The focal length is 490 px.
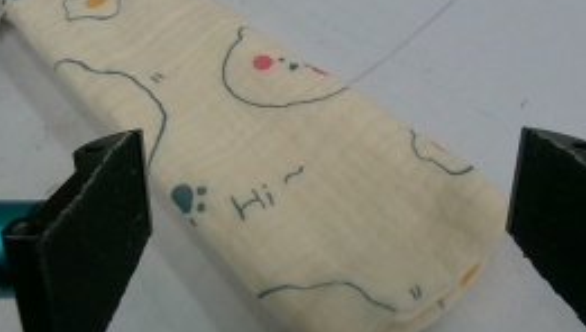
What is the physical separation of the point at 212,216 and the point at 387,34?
4.57 inches

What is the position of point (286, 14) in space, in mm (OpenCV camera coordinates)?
(-3, -73, 230)

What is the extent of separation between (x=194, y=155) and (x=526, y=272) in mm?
111

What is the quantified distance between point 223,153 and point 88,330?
94mm

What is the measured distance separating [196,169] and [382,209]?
2.42 inches

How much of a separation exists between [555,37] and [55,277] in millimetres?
204

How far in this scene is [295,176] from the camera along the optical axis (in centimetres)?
15.8

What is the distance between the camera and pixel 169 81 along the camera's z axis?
0.19 metres

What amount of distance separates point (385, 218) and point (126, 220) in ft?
0.27

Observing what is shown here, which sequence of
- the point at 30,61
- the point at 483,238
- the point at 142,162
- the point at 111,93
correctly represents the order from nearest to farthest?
the point at 142,162, the point at 483,238, the point at 111,93, the point at 30,61

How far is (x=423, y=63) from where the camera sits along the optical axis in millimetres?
202

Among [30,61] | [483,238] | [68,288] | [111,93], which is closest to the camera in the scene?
[68,288]

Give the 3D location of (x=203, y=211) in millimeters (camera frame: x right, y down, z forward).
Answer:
(-29, 14, 155)

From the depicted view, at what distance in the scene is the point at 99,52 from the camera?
0.651 feet

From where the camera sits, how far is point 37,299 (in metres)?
0.07

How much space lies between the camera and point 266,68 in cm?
18.1

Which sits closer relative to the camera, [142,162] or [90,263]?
[90,263]

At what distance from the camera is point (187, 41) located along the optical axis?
195 millimetres

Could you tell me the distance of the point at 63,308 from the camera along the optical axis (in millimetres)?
70

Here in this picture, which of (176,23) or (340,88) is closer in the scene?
(340,88)

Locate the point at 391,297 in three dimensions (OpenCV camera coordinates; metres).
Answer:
(0.025, 0.034, 0.128)

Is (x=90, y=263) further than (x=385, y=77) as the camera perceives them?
No

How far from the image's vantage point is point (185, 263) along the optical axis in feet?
0.56
